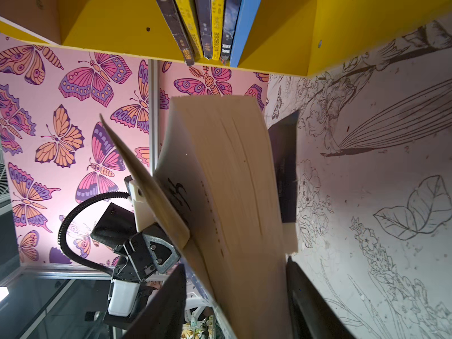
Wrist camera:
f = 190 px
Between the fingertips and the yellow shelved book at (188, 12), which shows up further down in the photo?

the fingertips

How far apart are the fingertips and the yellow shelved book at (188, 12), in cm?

19.1 cm

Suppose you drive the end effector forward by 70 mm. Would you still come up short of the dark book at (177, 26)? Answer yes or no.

yes

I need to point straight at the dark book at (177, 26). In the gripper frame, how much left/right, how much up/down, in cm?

left: 5.4 cm; up: 11.7 cm

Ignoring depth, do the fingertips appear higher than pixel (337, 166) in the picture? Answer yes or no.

no

